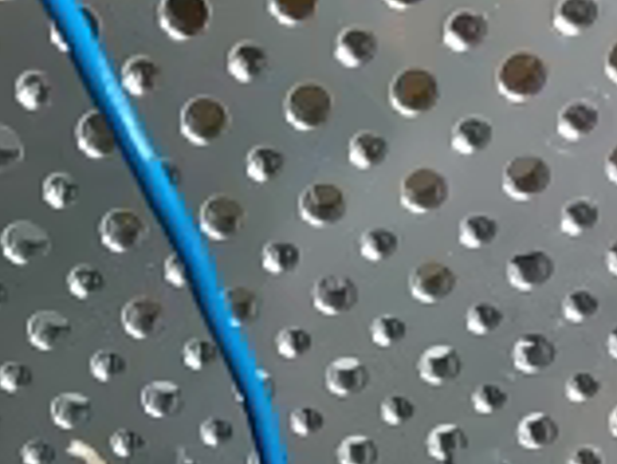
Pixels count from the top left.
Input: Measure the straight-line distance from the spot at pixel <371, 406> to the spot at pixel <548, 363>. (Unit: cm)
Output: Around 3.9cm.
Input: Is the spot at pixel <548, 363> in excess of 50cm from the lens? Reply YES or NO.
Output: NO.
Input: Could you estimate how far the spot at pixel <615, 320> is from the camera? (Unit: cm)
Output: Around 24.7cm.
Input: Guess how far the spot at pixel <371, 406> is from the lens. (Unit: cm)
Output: Around 25.5cm.
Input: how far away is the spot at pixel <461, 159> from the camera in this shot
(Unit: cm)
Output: Around 23.2cm.
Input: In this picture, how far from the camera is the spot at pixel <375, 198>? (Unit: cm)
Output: Around 23.5cm.
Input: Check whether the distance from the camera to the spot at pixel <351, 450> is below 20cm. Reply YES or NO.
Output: NO.
